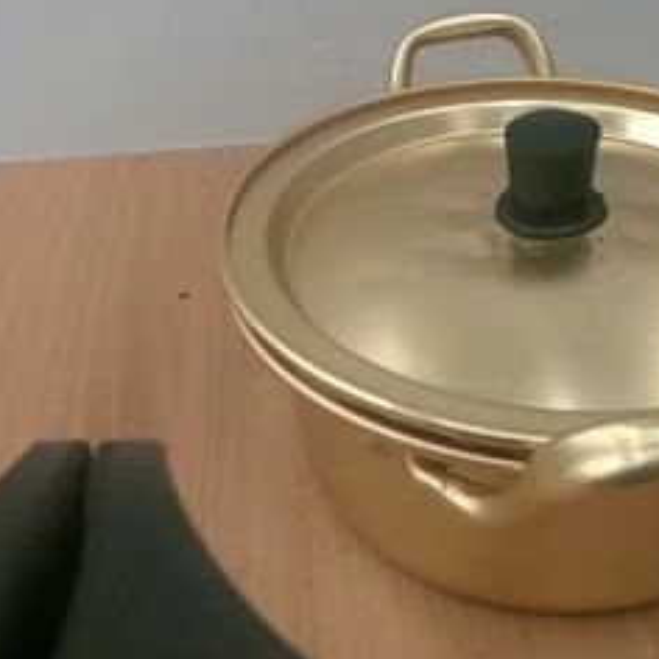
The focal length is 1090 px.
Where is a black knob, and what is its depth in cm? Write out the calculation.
Location: (551, 141)
Opposite edges: (551, 110), (551, 238)
Span in pixels = 238 − 110 = 128 px
Physical span ≈ 3.2 cm
Distance = focal length × physical span ÷ span in pixels = 1090 × 3.2 ÷ 128 = 27.2 cm
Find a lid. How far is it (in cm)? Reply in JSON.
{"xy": [495, 263], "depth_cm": 26.3}
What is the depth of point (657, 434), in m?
0.187
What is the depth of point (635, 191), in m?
0.287
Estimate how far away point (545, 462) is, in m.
0.200
